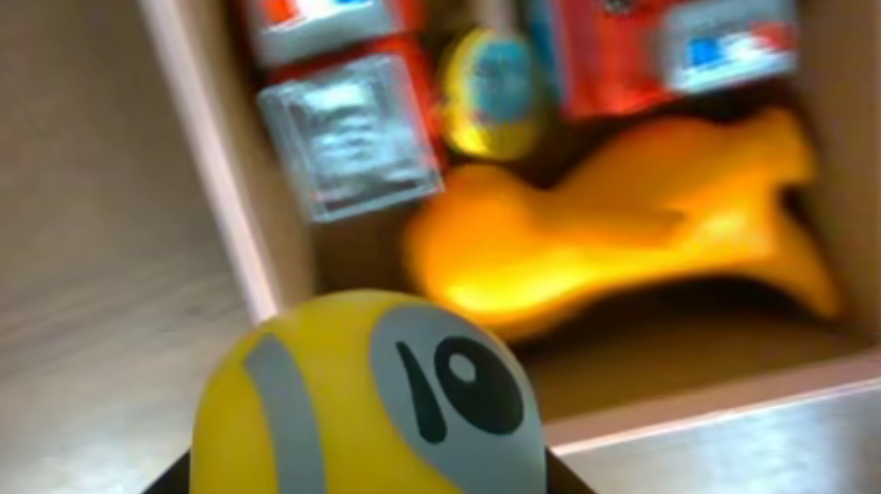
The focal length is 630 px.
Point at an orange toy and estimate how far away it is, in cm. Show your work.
Location: (664, 214)
Endpoints: (406, 242), (788, 214)
Size in the image = sqrt((788 - 406)^2 + (242 - 214)^2) = 383 px
Physical size ≈ 13.2 cm
Distance from the camera = focal length * physical size / size in the image = 630 * 13.2 / 383 = 21.7 cm
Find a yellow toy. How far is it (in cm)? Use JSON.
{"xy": [368, 483], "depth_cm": 6.7}
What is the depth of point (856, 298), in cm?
20.5
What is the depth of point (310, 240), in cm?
27.9
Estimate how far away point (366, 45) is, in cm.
19.3
